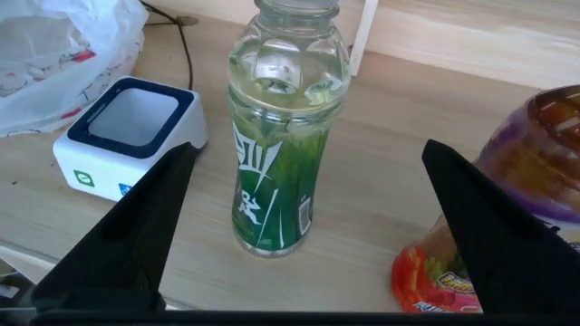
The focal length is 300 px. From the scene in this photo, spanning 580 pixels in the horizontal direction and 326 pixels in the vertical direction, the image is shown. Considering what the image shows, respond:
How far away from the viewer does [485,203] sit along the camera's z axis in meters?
0.088

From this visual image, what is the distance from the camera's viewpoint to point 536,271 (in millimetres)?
71

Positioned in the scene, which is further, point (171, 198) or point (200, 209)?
point (200, 209)

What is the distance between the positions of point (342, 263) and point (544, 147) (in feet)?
0.614

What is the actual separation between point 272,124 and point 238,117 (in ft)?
0.066

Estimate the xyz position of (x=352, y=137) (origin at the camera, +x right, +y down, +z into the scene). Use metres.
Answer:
(0.086, -0.035, 0.388)

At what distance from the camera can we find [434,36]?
50.5cm

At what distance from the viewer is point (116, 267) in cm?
6.9

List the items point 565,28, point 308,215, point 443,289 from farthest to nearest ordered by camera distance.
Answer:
point 565,28
point 308,215
point 443,289

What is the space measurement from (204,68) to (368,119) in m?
0.265

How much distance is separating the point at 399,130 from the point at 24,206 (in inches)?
16.87

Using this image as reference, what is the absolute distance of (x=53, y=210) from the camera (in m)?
0.282

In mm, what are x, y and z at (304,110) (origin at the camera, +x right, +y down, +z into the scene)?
(9, -26, 144)

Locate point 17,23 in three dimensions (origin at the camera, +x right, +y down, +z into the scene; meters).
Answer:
(-0.424, -0.224, 0.472)

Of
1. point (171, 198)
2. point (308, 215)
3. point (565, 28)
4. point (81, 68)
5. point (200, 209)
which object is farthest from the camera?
point (565, 28)

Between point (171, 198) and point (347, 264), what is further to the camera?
point (347, 264)

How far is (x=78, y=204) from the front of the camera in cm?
28.8

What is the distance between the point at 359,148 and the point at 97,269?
33.8 cm

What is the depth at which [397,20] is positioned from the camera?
503mm

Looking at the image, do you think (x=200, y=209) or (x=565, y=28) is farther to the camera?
(x=565, y=28)

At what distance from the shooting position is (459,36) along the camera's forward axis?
49.4cm

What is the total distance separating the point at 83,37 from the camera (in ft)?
1.540

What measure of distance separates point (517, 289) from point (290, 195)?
0.448 ft
